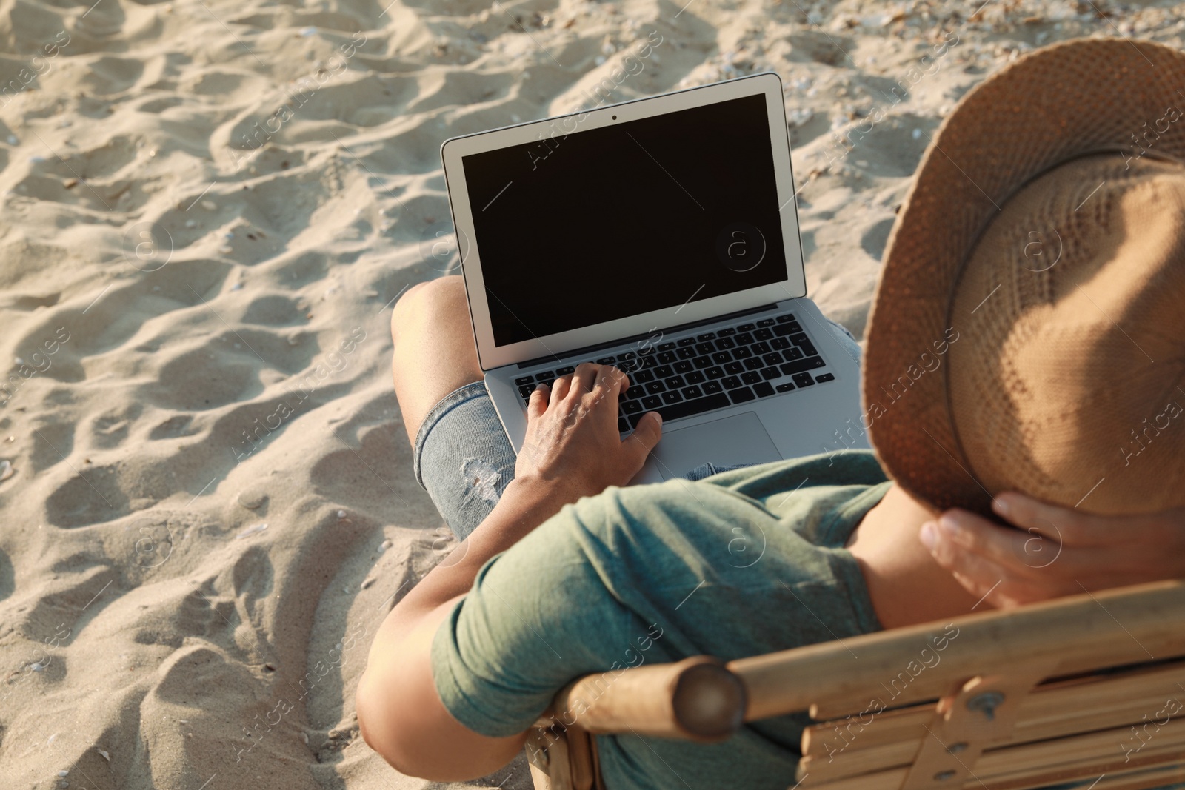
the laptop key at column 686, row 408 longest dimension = 8.5 centimeters
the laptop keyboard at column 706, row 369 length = 26.1 centimeters
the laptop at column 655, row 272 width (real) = 37.8 centimeters
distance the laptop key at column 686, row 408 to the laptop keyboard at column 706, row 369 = 4.7 centimeters
